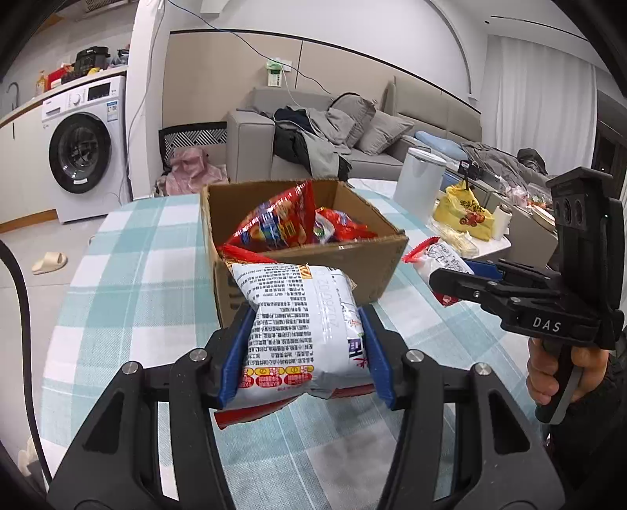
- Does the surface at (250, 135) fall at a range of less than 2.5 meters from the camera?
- Yep
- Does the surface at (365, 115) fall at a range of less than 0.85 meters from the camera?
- Nope
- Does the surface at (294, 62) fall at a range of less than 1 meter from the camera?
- Nope
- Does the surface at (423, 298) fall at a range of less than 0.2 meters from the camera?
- Nope
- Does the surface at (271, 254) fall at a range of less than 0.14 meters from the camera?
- Nope
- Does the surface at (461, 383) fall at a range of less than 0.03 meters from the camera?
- Nope
